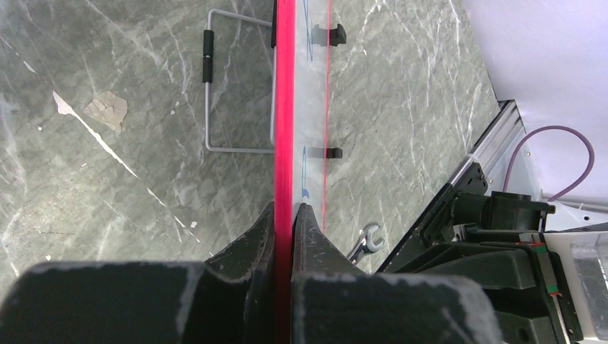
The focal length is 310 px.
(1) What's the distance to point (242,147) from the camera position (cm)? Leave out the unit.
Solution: 36.3
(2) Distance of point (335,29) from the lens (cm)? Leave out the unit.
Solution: 39.1
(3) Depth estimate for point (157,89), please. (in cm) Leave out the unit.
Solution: 31.2
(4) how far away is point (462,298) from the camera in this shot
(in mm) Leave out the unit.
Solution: 34
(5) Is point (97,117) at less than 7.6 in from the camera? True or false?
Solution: False
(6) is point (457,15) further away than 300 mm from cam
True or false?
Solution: True
